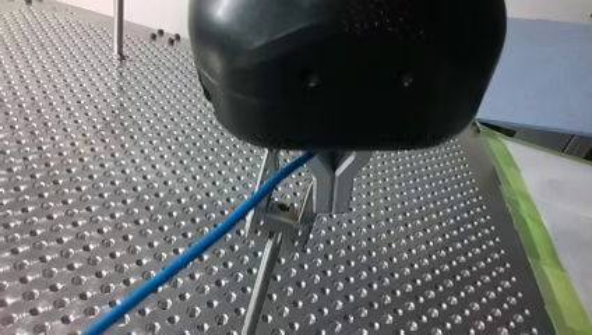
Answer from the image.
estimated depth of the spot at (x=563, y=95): 81 cm
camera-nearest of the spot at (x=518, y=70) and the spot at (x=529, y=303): the spot at (x=529, y=303)
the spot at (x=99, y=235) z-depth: 33 cm
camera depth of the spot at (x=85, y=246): 32 cm
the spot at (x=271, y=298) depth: 32 cm
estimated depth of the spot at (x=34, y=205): 33 cm
